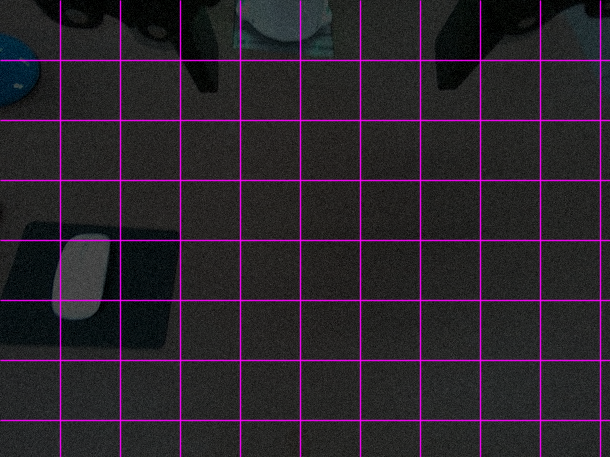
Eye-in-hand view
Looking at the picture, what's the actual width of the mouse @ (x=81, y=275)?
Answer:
The mouse @ (x=81, y=275): about 2.5 inches.
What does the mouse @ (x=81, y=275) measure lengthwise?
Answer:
Roughly 4.4 inches at its longest.
